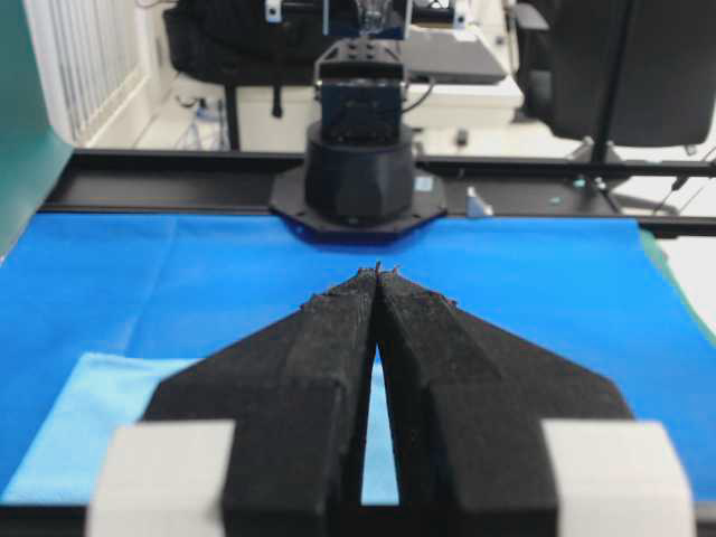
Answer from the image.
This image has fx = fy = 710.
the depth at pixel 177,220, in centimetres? Looks like 81.5 centimetres.
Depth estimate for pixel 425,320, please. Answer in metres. It's roughly 0.110 metres from the lens.
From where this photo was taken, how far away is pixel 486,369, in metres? Roughly 0.089 metres from the viewpoint.
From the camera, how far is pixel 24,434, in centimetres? It's roughly 51.4 centimetres from the lens.
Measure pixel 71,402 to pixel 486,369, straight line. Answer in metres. Best guess: 0.514 metres.
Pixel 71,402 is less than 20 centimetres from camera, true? No.
